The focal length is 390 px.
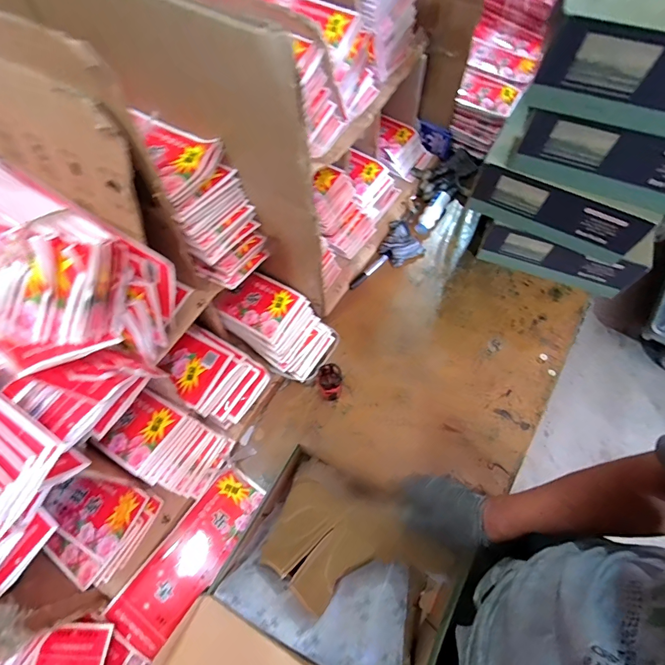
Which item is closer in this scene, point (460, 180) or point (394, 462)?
point (394, 462)

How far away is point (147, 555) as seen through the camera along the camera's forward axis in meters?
0.674

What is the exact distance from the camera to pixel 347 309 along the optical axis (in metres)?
0.958

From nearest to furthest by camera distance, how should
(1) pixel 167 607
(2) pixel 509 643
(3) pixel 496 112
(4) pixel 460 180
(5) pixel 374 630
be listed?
(2) pixel 509 643 → (5) pixel 374 630 → (1) pixel 167 607 → (3) pixel 496 112 → (4) pixel 460 180

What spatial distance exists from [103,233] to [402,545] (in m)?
0.625

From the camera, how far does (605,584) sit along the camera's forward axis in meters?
0.354

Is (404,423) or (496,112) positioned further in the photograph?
(496,112)

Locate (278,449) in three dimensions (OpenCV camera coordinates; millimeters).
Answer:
(-109, 236, 776)

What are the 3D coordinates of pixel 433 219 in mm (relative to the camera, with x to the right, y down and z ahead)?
(263, -296, 1008)

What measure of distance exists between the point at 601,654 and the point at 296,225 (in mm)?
581

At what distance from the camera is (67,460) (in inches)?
19.61

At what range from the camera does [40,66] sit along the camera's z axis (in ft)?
1.181

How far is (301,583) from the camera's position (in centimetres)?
56.8

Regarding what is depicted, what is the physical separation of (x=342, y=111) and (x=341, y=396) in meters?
0.592

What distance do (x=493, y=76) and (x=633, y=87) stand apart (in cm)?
58.2

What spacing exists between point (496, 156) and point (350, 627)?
2.768ft

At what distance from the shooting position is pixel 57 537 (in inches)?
26.08

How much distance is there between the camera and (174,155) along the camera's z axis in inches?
22.06

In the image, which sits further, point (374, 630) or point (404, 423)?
point (404, 423)

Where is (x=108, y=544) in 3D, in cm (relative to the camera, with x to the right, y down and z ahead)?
(-38.2, 36.3, 65.8)

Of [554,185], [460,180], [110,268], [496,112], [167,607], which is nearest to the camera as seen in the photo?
[110,268]

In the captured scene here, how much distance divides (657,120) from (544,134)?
0.155 m

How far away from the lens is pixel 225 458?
0.733 meters
